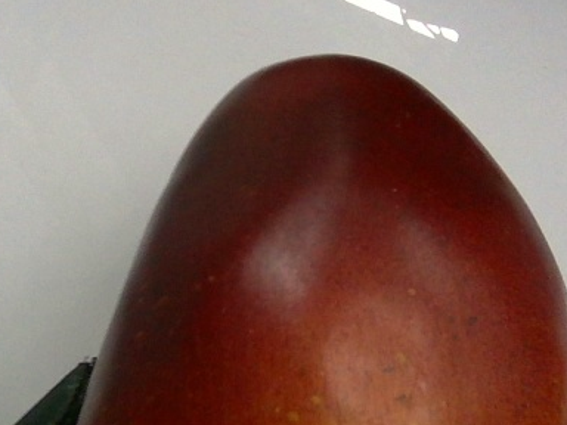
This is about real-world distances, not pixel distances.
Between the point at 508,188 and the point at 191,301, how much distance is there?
4.6 cm

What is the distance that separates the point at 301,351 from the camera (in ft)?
0.204

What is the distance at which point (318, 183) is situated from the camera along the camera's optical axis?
7.2 cm

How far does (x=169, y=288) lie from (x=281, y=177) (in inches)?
0.75

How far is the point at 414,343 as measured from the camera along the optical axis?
64 millimetres

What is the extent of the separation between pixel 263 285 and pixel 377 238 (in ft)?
0.047

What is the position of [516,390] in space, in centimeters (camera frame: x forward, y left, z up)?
(6.6, -2.6, -2.0)

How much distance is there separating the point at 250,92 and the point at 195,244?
29 mm

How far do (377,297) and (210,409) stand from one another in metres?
0.022

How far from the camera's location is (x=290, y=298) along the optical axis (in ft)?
0.213

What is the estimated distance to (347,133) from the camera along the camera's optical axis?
0.255 ft

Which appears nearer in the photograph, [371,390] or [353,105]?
[371,390]

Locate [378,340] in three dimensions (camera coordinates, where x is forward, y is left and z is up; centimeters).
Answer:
(6.3, -1.0, -1.4)

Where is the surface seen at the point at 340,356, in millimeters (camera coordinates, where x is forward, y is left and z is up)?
(62, -6, -15)

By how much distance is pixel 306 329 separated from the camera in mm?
63

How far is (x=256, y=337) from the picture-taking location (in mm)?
63

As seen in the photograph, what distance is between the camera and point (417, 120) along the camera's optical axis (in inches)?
3.24

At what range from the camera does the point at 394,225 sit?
0.070 metres
